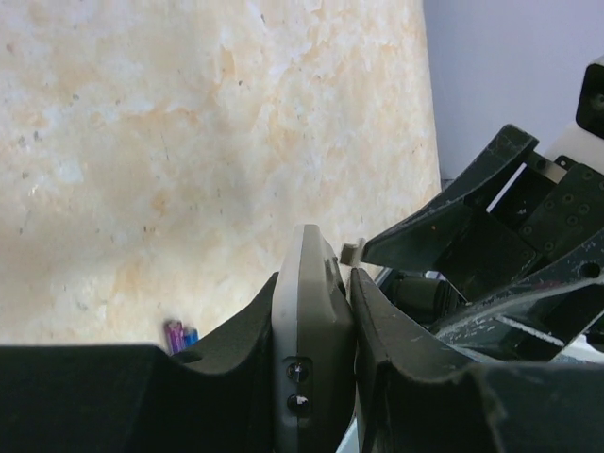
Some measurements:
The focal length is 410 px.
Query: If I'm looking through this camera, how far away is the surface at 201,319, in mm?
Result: 285
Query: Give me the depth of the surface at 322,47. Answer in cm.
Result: 38.3
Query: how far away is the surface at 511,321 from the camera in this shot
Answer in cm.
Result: 18.4
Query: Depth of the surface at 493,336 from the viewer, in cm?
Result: 18.8
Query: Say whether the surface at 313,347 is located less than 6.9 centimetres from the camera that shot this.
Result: no
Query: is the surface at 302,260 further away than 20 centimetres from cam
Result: no
